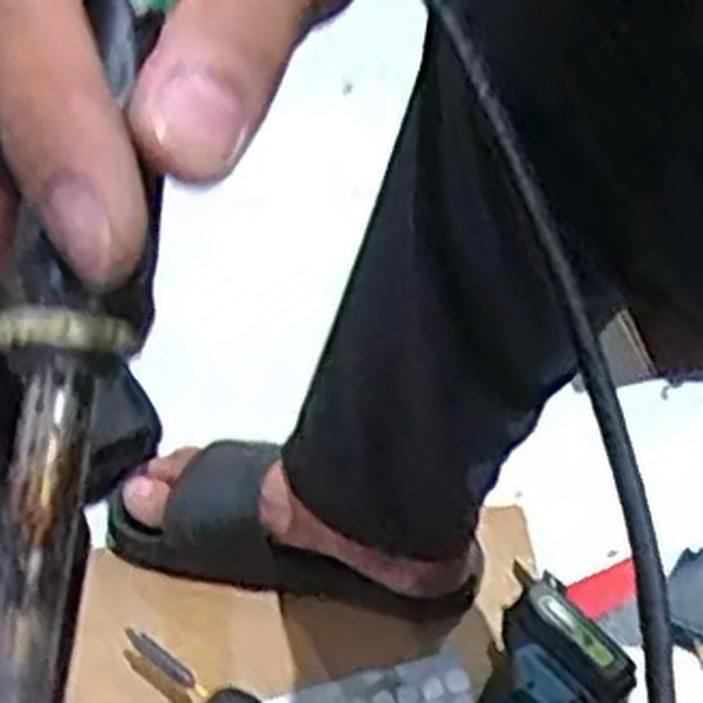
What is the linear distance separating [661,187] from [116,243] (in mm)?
265

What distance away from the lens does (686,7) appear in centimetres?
40.3

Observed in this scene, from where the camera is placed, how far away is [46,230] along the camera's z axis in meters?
0.213

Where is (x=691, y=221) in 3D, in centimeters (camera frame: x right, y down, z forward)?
(11.5, -4.3, 42.9)

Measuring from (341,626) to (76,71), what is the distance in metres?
0.697

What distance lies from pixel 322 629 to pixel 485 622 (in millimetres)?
114

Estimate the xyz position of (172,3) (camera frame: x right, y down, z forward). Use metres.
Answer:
(-0.032, -0.062, 0.235)

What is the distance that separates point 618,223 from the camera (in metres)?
0.423

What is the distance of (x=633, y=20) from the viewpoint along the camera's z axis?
39.8 cm

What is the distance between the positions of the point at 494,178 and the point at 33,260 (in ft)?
1.124

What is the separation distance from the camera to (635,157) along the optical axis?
1.367 ft

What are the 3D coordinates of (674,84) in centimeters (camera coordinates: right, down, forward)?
(10.4, -8.5, 41.2)

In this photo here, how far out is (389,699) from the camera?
2.749ft

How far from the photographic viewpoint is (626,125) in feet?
1.351

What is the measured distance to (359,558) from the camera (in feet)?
2.776

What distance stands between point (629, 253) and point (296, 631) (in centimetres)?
50.2

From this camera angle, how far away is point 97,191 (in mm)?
200
